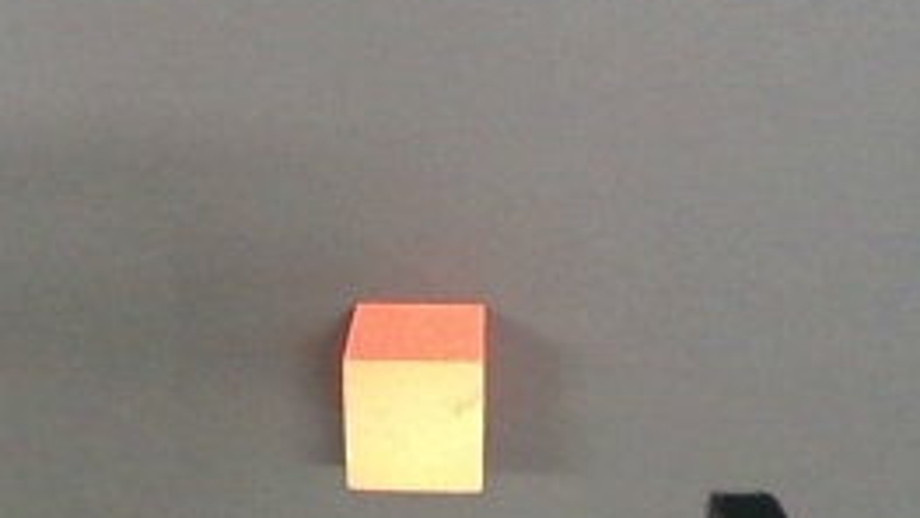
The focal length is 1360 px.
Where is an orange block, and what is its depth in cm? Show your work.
Position in the image: (414, 365)
Edges: (414, 306), (414, 491)
Size in the image = 491 - 306 = 185 px
Actual size ~ 8.2 cm
Distance = focal length * actual size / size in the image = 1360 * 8.2 / 185 = 60.3 cm
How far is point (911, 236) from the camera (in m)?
0.612
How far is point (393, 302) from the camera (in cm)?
64.1
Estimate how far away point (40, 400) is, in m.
0.668
